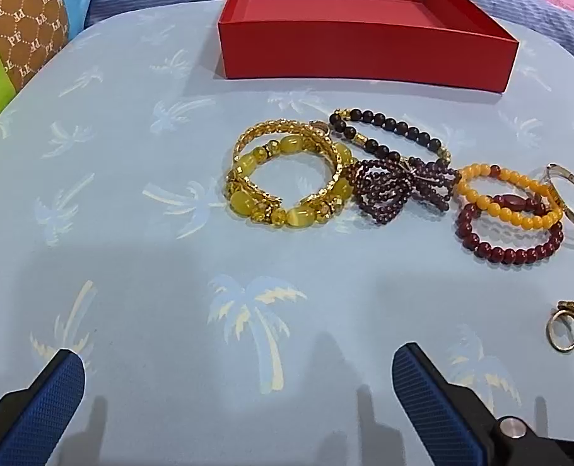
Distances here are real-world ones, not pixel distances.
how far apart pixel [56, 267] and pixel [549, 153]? 33.2 cm
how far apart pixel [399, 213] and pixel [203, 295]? 10.9 cm
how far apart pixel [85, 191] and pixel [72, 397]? 14.8 cm
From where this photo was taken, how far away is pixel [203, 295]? 16.9 cm
